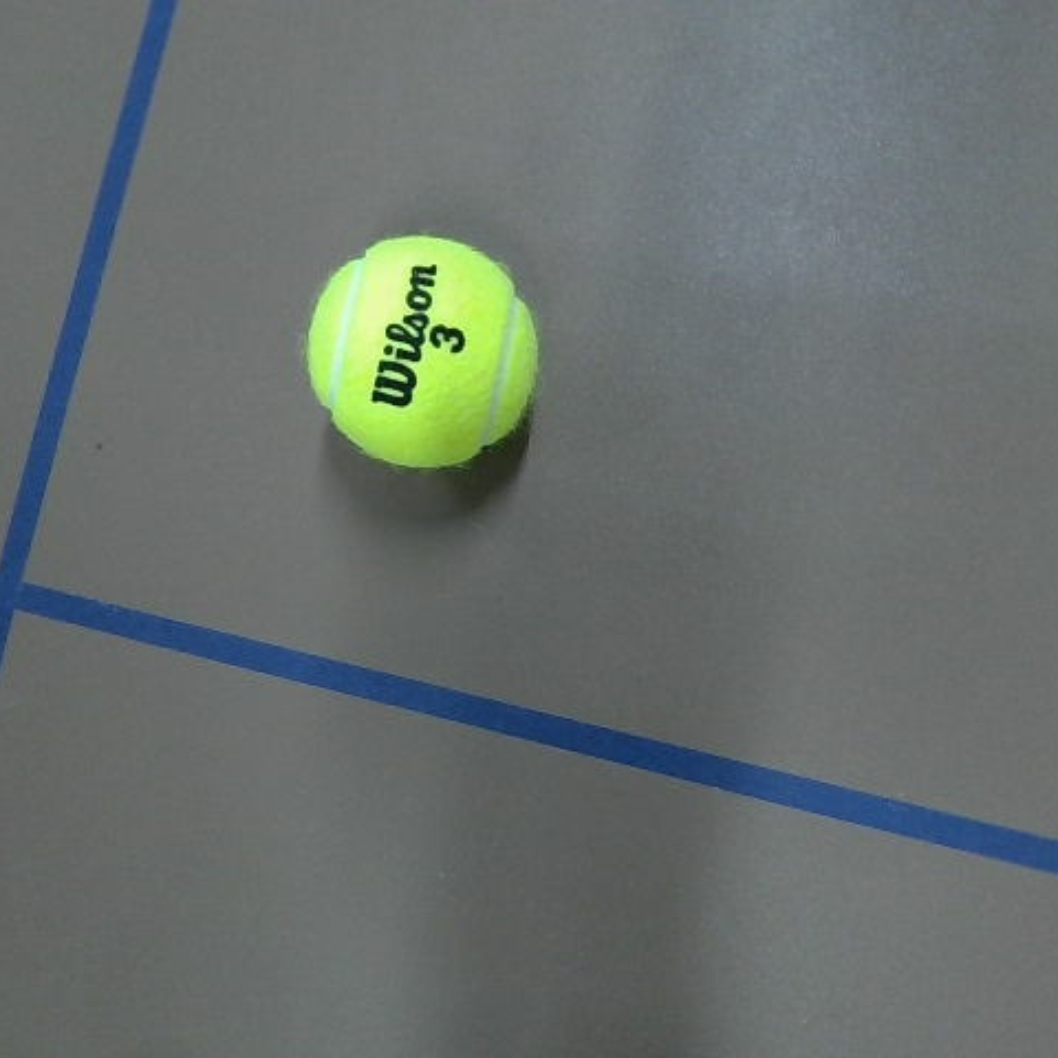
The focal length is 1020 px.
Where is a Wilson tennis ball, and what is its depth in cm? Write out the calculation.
Pixel: (422, 351)
Edge pixels: (360, 259), (486, 447)
Apparent span = √((486 − 360)² + (447 − 259)²) = 226 px
Physical span ≈ 6.5 cm
Depth = focal length × physical span / apparent span = 1020 × 6.5 / 226 = 29.3 cm
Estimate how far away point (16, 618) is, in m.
0.358
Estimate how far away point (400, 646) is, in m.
0.341
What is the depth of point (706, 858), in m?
0.324
